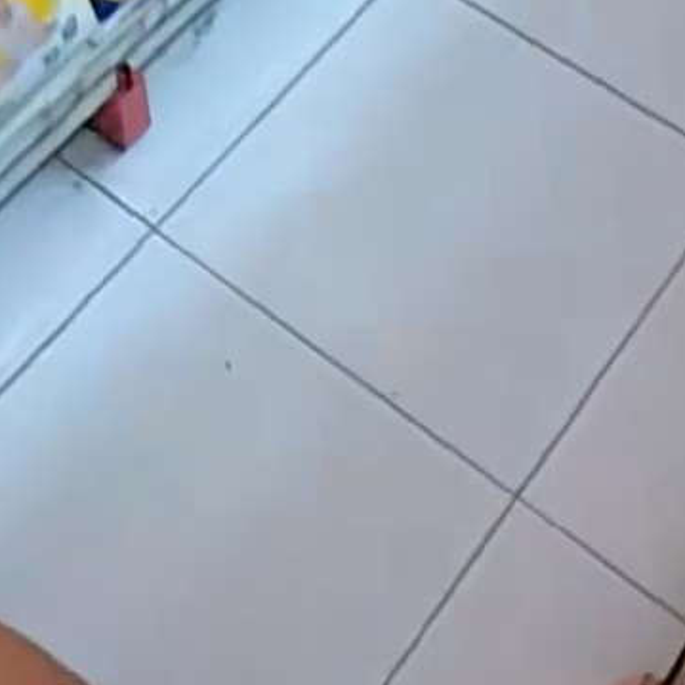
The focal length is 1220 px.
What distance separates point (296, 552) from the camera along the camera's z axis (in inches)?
40.19

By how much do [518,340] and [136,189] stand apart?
370mm

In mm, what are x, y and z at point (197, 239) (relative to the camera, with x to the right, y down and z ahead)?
(-131, -93, 1095)

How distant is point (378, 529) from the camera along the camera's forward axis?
1028 millimetres

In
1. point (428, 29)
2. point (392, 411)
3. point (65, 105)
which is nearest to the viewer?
point (65, 105)

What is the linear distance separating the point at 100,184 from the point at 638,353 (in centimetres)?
50.5

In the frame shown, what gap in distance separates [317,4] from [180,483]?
0.482 m

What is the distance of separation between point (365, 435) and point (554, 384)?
0.582 ft

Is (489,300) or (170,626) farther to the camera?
(489,300)

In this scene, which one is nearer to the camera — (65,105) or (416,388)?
(65,105)

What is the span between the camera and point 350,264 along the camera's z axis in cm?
111.8

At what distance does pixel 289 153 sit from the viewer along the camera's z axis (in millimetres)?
1138

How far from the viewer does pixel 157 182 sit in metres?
1.095

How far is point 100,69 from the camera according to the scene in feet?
3.258

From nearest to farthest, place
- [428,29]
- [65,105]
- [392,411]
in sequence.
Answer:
[65,105] < [392,411] < [428,29]

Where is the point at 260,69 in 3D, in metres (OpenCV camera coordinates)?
(-0.079, -0.262, 1.147)

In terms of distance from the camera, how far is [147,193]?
1.091m

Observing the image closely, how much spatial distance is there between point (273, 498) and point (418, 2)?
0.515 meters

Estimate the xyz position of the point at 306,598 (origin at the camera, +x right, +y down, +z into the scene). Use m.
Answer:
(-0.030, 0.204, 1.012)

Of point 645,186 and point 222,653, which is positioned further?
point 645,186

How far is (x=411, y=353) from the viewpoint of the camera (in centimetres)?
109.7

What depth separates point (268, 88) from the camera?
114.6cm

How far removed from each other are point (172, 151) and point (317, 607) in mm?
420
